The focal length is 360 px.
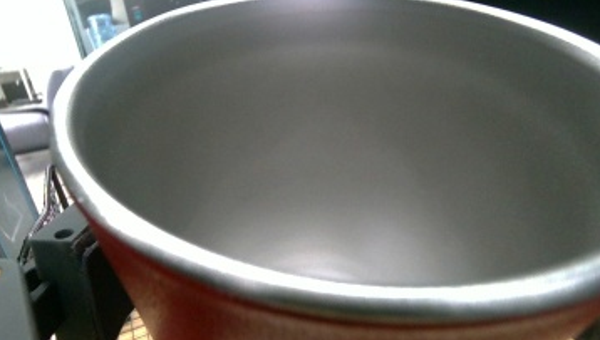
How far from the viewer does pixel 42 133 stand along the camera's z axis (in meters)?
3.108

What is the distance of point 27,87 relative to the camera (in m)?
3.224

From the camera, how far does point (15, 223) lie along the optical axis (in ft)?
4.960

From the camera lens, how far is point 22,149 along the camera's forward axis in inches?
119.21

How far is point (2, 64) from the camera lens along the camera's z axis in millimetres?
3025

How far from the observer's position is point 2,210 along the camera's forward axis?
56.54 inches

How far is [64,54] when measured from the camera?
3.549m
